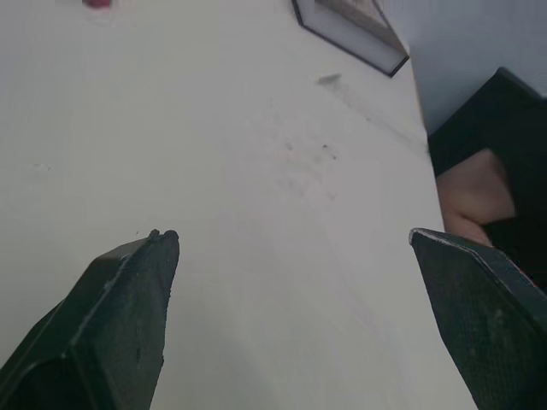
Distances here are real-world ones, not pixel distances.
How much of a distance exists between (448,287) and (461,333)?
1.1 cm

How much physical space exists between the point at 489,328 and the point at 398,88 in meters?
0.435

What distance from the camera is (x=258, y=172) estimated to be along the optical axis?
209 millimetres

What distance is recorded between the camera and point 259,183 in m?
0.204

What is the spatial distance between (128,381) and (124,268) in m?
0.021

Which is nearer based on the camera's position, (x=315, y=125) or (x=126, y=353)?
(x=126, y=353)

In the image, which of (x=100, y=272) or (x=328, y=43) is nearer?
(x=100, y=272)

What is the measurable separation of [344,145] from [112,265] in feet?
0.790

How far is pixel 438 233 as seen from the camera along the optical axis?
89mm

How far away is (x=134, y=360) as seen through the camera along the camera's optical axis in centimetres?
6.6

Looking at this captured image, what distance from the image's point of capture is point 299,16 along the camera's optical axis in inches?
15.76

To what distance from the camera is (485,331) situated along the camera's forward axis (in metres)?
0.067

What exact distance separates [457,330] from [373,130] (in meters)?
0.280

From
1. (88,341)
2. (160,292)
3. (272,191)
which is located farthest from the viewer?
(272,191)

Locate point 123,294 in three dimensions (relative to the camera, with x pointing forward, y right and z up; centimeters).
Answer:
(6.3, -2.8, -1.7)

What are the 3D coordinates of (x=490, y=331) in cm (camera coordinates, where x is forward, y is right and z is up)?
(6.5, 4.3, -2.5)

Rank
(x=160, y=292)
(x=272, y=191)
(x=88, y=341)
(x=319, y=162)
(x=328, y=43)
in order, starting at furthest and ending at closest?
(x=328, y=43), (x=319, y=162), (x=272, y=191), (x=160, y=292), (x=88, y=341)

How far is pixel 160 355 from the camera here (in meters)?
0.081

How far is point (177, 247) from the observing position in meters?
0.101

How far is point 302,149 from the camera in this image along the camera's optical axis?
248mm

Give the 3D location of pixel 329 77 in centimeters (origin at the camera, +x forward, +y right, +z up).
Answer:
(34.6, 5.9, 13.3)

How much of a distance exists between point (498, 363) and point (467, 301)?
13mm
